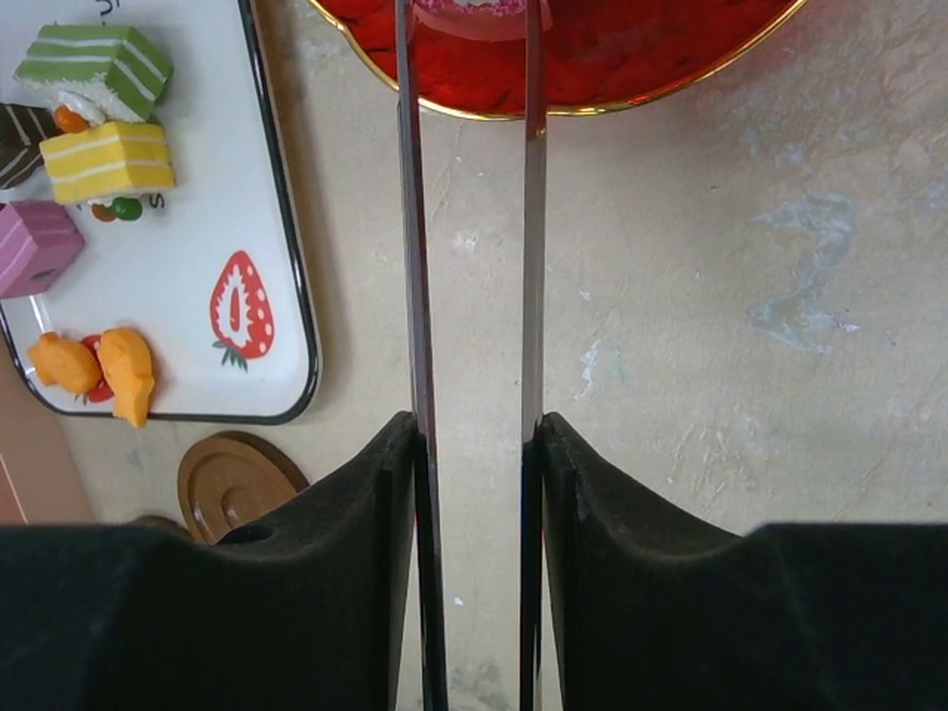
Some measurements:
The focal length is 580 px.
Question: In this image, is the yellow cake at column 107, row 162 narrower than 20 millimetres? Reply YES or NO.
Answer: NO

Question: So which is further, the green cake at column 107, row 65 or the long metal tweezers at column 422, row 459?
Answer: The green cake

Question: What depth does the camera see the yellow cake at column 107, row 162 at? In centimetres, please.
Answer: 29.1 centimetres

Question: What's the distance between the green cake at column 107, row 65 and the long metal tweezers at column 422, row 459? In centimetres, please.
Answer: 25.9 centimetres

